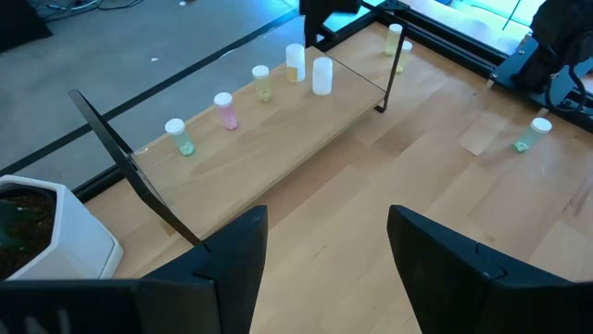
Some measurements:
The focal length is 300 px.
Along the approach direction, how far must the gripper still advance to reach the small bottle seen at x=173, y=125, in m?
That'd be 0.330 m.

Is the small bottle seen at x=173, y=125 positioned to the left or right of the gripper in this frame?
Left, as far as I can tell.

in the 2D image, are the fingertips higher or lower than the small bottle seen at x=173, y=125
In the 2D image, the fingertips appear lower than the small bottle seen at x=173, y=125.

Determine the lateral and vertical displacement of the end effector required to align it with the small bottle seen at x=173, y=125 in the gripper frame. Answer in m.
Move 0.193 m left and 0.032 m down.

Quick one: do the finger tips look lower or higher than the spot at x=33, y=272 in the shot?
In the shot, the finger tips appear higher than the spot at x=33, y=272.

